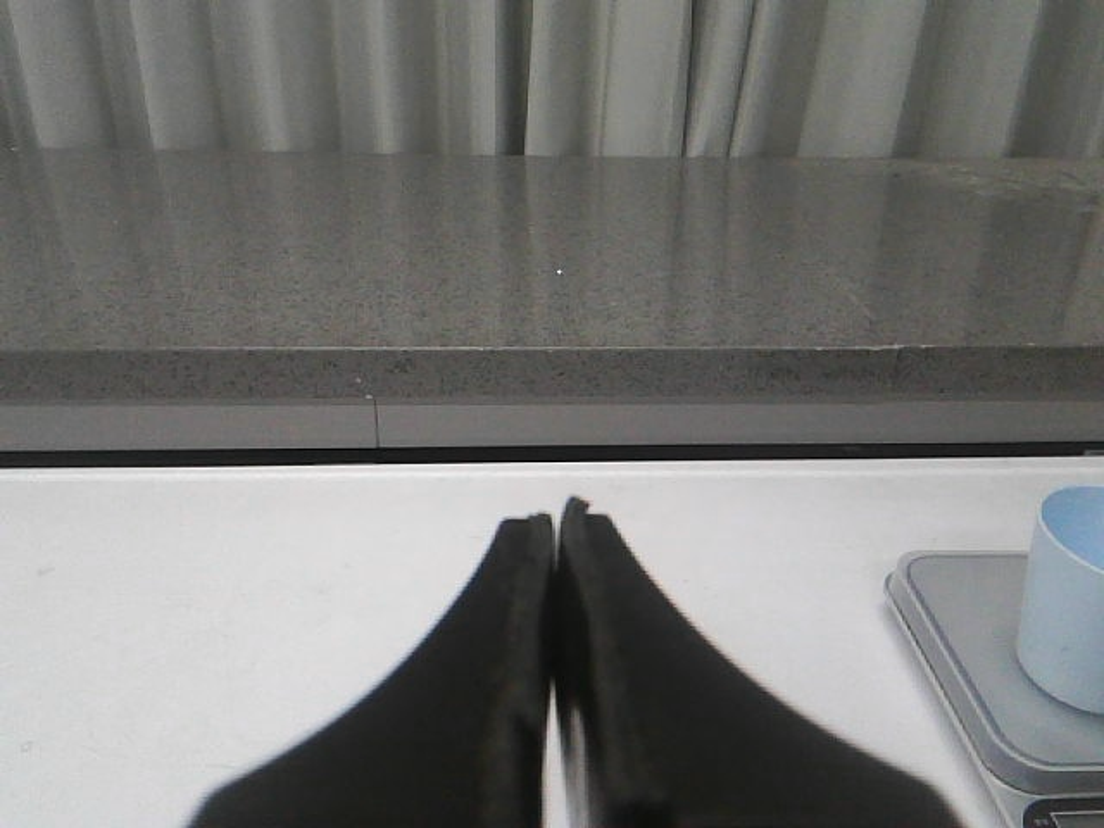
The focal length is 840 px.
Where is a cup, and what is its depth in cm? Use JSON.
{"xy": [1060, 642], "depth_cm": 37.8}
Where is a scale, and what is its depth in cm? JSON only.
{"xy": [1037, 749], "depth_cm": 36.7}
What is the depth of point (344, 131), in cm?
117.0
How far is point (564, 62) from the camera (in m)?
1.114
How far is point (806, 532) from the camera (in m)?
0.561
